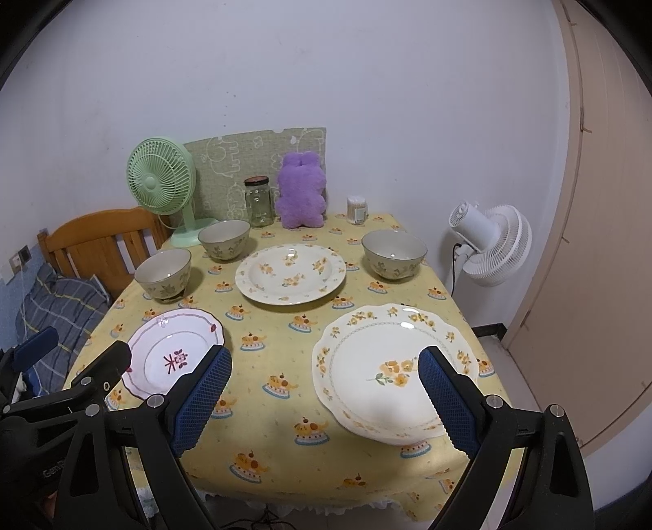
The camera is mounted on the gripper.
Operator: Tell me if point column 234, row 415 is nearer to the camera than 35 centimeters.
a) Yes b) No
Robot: a) Yes
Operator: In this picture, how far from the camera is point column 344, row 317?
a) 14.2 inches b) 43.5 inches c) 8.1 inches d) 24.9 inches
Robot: a) 14.2 inches
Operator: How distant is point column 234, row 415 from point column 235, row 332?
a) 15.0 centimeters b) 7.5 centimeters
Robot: a) 15.0 centimeters
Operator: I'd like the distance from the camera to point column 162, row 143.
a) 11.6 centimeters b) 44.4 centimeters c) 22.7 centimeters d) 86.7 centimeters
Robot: b) 44.4 centimeters
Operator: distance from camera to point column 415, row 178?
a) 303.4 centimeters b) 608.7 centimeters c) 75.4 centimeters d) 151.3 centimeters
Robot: c) 75.4 centimeters
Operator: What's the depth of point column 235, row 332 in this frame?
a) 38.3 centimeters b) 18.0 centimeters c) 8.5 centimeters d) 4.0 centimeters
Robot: a) 38.3 centimeters
